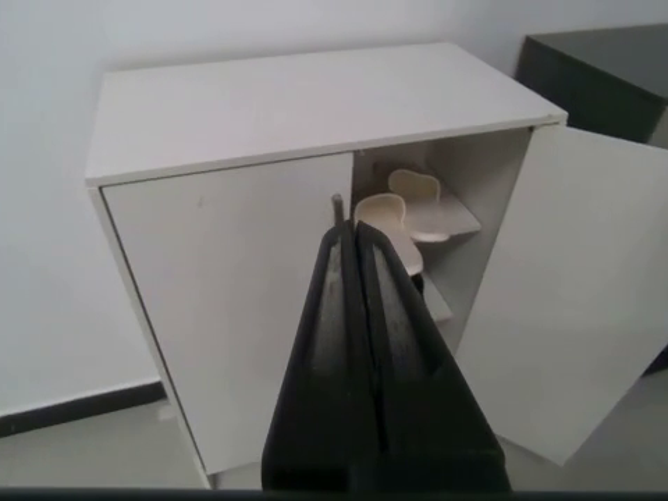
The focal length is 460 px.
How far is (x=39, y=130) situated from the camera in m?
0.610

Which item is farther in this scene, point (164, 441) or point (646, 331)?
point (164, 441)

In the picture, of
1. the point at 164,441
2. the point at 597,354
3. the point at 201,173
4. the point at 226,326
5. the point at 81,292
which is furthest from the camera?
the point at 164,441

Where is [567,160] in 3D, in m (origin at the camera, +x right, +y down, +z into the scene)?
(0.269, -0.104, 0.539)

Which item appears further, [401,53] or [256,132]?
[401,53]

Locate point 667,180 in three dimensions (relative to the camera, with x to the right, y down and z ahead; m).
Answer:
(0.360, -0.076, 0.506)

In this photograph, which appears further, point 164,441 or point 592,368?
point 164,441

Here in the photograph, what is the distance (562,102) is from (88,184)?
2.153 ft

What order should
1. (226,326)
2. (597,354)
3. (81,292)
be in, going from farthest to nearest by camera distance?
(81,292), (597,354), (226,326)

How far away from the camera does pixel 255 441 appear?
0.774m

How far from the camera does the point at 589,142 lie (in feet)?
1.696

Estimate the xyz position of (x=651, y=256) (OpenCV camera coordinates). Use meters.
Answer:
(0.384, 0.008, 0.564)

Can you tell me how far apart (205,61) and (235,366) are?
16.52 inches

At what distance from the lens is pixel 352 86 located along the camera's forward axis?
1.799ft

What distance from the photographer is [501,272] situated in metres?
0.667

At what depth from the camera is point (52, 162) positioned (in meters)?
0.642

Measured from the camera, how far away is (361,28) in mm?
662

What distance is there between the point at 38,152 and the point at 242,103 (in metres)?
0.340

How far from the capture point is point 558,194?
567 mm

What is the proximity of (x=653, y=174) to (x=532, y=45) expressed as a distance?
335 mm

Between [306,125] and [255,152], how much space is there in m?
0.072

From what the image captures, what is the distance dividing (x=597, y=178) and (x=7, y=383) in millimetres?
1079

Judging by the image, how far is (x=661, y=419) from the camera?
1.179 meters
